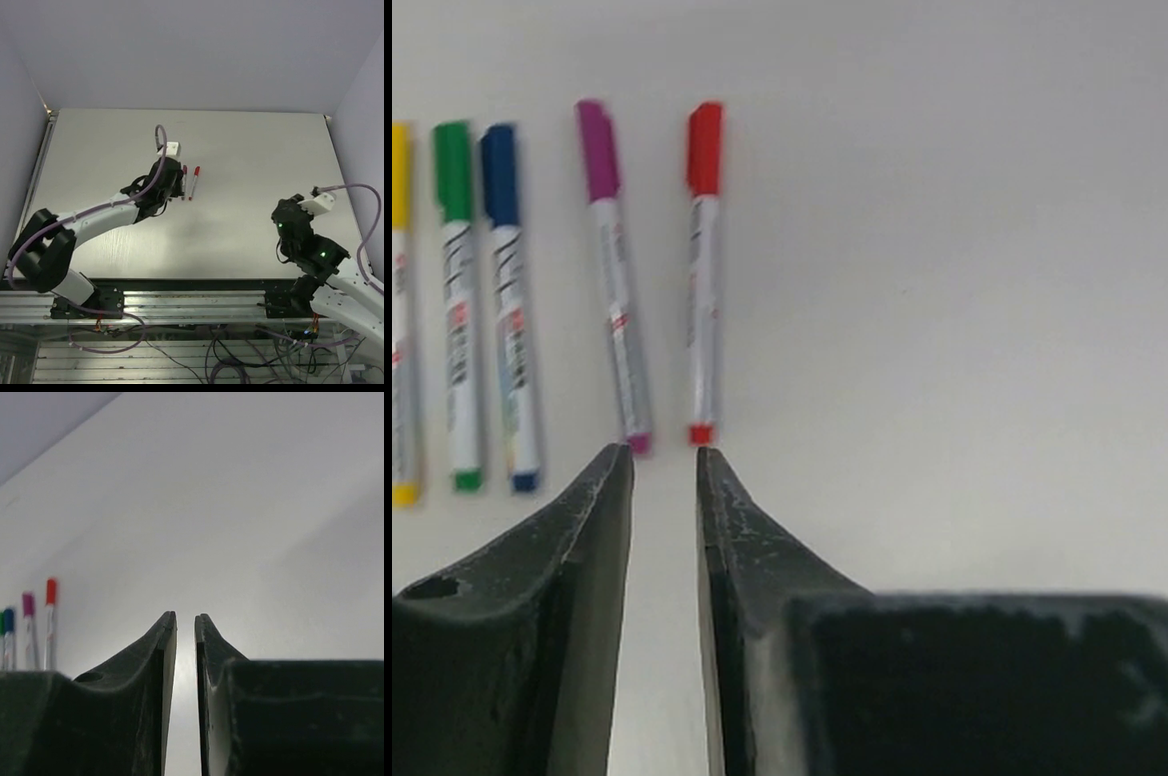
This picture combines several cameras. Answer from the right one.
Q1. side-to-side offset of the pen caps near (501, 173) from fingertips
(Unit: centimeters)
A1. Left: 7.6 centimeters.

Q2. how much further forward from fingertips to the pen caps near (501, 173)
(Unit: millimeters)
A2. 149 millimeters.

